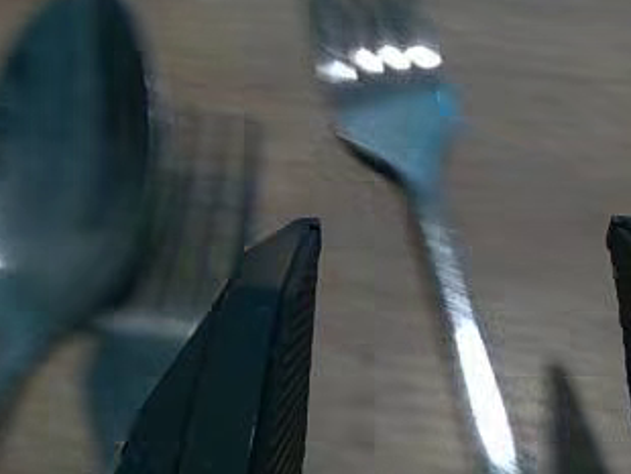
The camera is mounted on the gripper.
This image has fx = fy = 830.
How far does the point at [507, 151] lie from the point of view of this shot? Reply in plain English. The camera's distance to the point at [507, 151] comes out to 15 cm.
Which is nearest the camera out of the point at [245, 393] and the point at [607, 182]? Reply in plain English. Of the point at [245, 393] and the point at [607, 182], the camera is closer to the point at [245, 393].
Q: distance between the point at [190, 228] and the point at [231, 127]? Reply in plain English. Going straight from the point at [190, 228] to the point at [231, 127] covers 2 cm.
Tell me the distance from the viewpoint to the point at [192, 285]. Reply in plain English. The camera is separated from the point at [192, 285] by 14 cm.
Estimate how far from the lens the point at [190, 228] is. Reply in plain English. From where the picture was taken, the point at [190, 228] is about 14 cm away.
